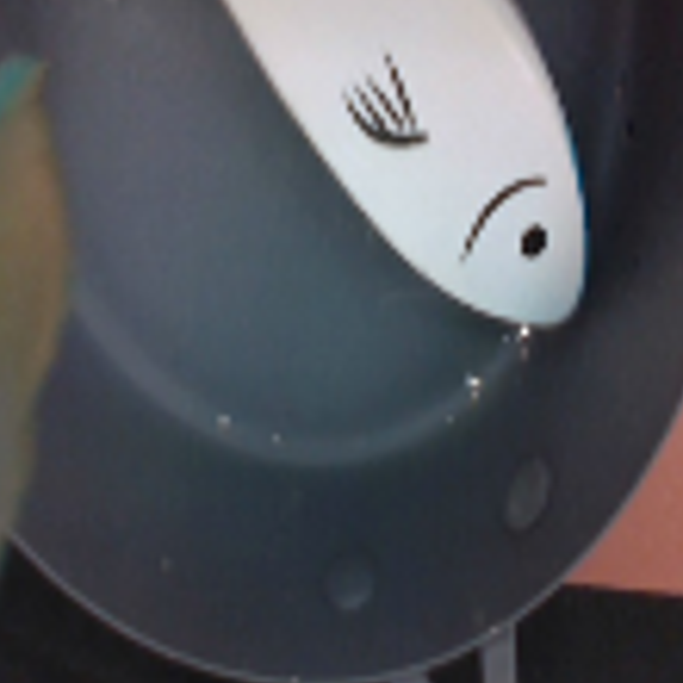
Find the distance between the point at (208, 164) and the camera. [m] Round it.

Roughly 0.15 m.

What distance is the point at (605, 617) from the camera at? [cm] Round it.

22 cm.

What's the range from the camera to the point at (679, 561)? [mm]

Roughly 175 mm.

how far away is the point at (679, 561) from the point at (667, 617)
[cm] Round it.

I get 6 cm.

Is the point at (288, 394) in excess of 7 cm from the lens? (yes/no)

yes

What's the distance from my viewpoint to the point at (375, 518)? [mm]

Roughly 149 mm from the viewpoint.

